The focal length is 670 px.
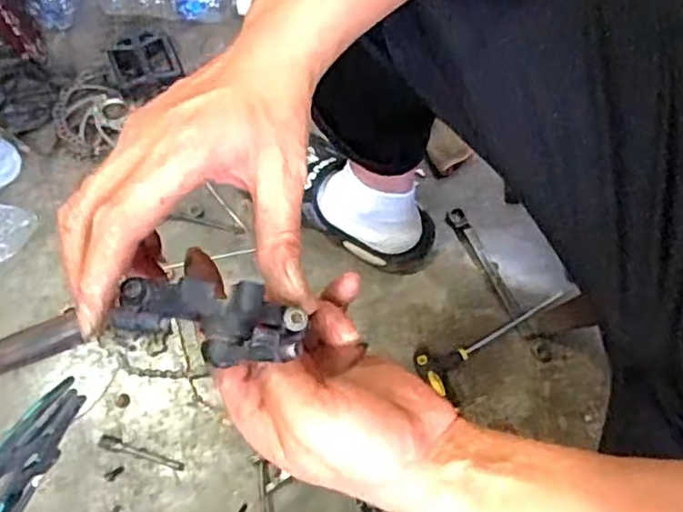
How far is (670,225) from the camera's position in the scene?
1.378ft

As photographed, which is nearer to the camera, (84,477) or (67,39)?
(84,477)

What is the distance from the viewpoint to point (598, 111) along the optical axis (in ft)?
1.432

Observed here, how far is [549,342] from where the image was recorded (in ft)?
2.667

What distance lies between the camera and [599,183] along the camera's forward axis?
44.5 cm

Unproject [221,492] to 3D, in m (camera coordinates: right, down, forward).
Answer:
(-0.137, 0.267, 0.772)

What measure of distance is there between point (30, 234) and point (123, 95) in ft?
0.722

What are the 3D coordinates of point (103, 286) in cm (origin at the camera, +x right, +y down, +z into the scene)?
(-10.2, 1.3, 28.6)

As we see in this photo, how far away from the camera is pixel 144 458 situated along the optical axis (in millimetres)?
772

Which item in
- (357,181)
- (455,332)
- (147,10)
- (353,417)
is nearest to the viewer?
(353,417)

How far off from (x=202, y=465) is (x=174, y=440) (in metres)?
0.043

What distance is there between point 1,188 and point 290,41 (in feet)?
2.206

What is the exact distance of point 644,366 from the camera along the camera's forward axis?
44.5cm

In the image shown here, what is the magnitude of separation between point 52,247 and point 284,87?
2.034 ft

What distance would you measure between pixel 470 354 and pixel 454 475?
0.495 meters

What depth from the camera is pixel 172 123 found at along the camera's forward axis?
0.987ft

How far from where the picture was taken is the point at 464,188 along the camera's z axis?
0.885 meters

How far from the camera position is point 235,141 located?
0.302m

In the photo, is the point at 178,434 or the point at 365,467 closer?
the point at 365,467

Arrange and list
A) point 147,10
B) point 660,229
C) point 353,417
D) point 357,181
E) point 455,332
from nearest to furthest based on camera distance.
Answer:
point 353,417
point 660,229
point 357,181
point 455,332
point 147,10

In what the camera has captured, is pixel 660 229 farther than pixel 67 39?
No

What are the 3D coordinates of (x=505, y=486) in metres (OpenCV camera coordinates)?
(0.077, 0.108, 0.319)

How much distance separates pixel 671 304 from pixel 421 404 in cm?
19.4
